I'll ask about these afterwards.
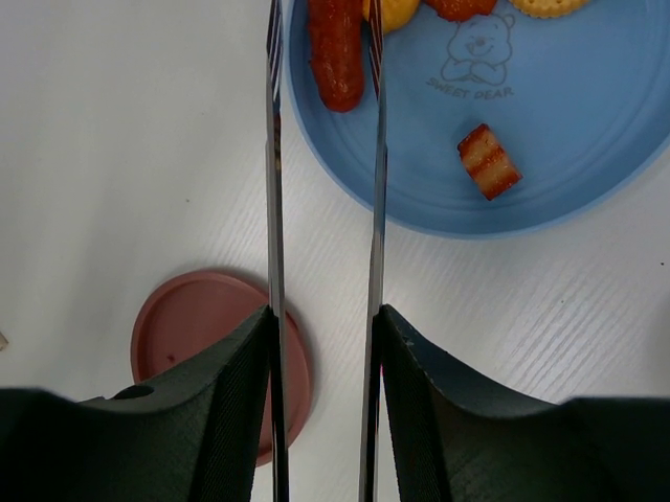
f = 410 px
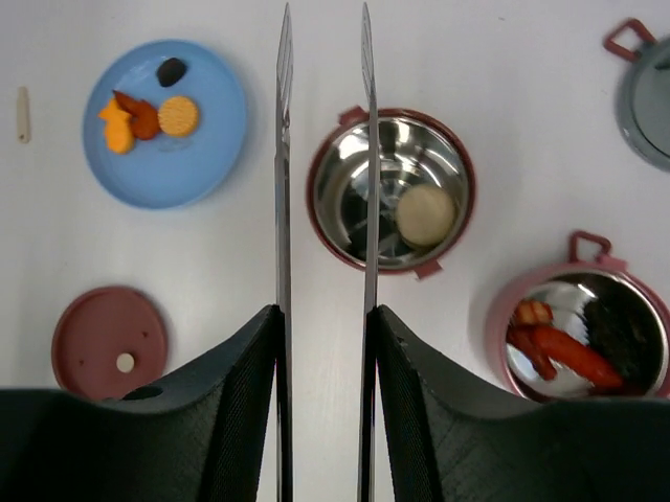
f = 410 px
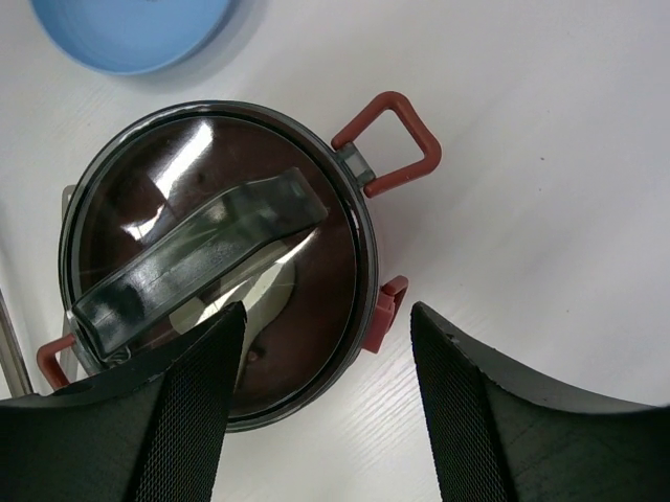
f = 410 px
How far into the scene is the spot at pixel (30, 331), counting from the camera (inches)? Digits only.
15.5

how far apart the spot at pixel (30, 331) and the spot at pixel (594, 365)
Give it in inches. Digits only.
19.8

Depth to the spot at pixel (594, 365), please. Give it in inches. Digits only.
12.5

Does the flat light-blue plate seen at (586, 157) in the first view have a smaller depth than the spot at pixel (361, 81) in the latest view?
yes

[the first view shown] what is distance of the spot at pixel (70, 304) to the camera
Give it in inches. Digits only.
13.0

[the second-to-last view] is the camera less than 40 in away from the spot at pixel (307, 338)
yes

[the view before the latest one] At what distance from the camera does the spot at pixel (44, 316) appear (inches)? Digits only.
19.2

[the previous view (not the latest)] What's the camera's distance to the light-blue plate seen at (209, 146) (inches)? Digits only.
18.5

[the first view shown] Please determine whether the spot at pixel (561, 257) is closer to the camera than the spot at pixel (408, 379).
no

